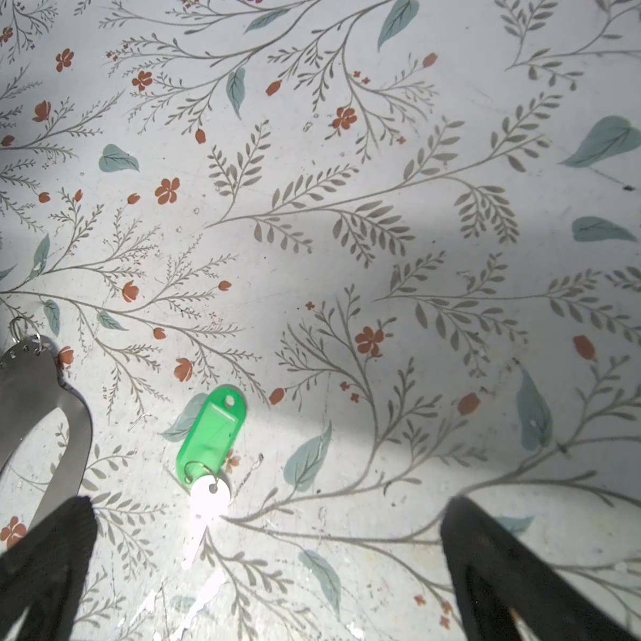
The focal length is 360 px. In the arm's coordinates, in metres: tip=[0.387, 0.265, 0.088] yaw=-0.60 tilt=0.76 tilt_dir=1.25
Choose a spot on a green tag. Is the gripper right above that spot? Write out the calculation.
Green tag: at (211, 430)
Where the gripper would land: (309, 471)
Gap right in the image ≈ -0.047 m
Gap up in the image ≈ 0.017 m
Image right, in the arm's axes = (cos(yaw), sin(yaw)) = (cos(-0.60), sin(-0.60)) = (0.825, -0.565)
Image up, in the arm's axes = (-sin(yaw), cos(yaw)) = (0.565, 0.825)
Move = gap right · image right + gap up · image up = -0.047 · (0.825, -0.565) + 0.017 · (0.565, 0.825) = (-0.029, 0.041) m
Goal = tip + move = (0.387, 0.265) + (-0.029, 0.041) = (0.358, 0.306) m
Length of the move = √((-0.029)² + 0.041²) = 0.050 m
Lined up (within 0.02 m)? 0.050 ≥ 0.02, so no
